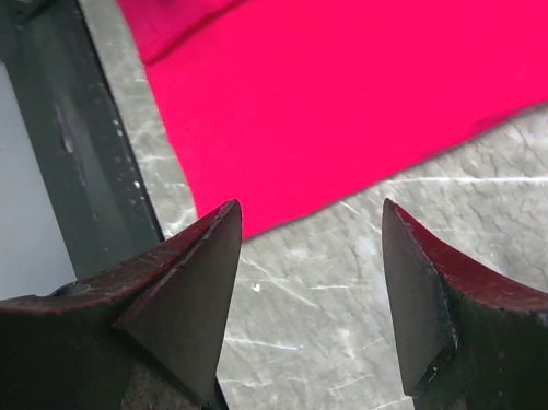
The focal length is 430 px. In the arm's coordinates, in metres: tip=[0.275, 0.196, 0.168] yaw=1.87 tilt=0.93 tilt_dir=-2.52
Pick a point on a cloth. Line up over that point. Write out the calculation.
Cloth: pixel (327, 41)
Where the gripper would land: (410, 183)
Error right in the image: about -0.059 m
Error up in the image: about 0.102 m
Image right, in the arm's axes = (cos(yaw), sin(yaw)) = (cos(1.87), sin(1.87)) = (-0.295, 0.956)
Image up, in the arm's axes = (-sin(yaw), cos(yaw)) = (-0.956, -0.295)
Move = error right * image right + error up * image up = -0.059 * (-0.295, 0.956) + 0.102 * (-0.956, -0.295) = (-0.080, -0.086) m
Target = tip + move = (0.275, 0.196) + (-0.080, -0.086) = (0.195, 0.110) m
Length of the move = sqrt((-0.080)^2 + (-0.086)^2) = 0.117 m
Lined up to begin with (within 0.02 m)? 0.117 >= 0.02, so no
